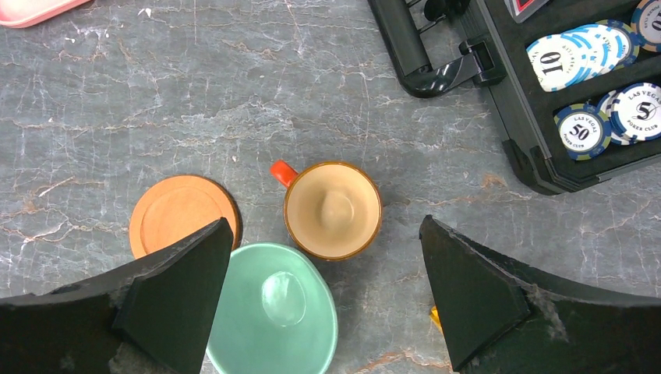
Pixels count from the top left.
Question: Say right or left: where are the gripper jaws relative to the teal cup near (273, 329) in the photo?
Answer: Right.

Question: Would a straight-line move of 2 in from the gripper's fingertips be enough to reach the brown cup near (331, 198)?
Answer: No.

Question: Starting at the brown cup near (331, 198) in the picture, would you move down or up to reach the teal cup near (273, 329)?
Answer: Down.

